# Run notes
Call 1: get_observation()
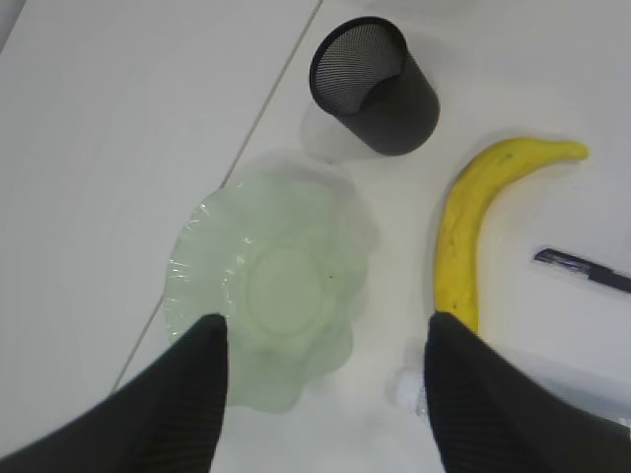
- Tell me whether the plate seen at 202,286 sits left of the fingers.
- Yes
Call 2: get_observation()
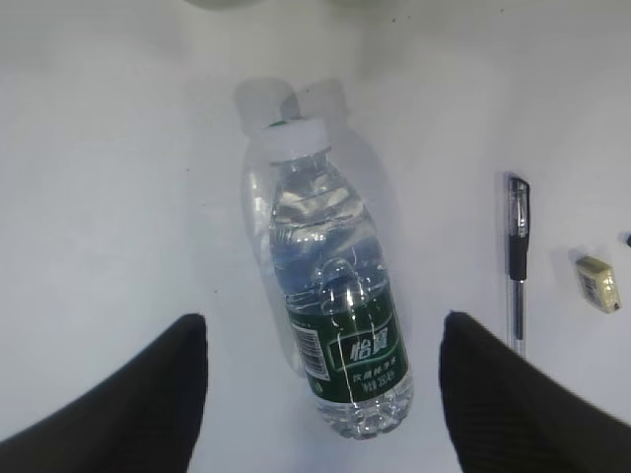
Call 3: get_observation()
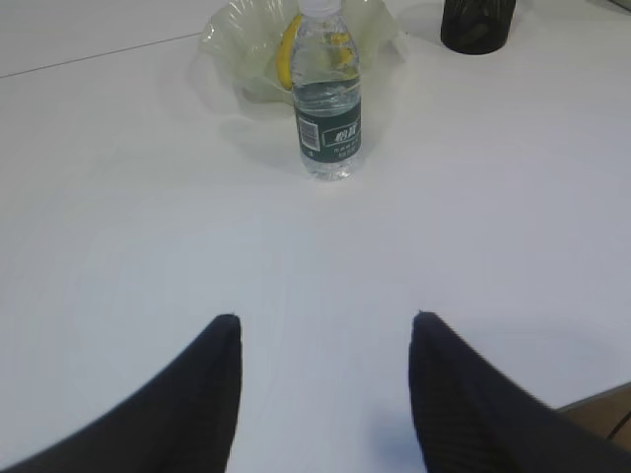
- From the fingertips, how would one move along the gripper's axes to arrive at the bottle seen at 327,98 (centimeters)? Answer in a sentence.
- Seen from the gripper's frame, the fingertips reach the bottle seen at 327,98 by moving 0.5 cm to the right, 2.4 cm up and 30.7 cm forward.
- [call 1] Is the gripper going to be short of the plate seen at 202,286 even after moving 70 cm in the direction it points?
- No
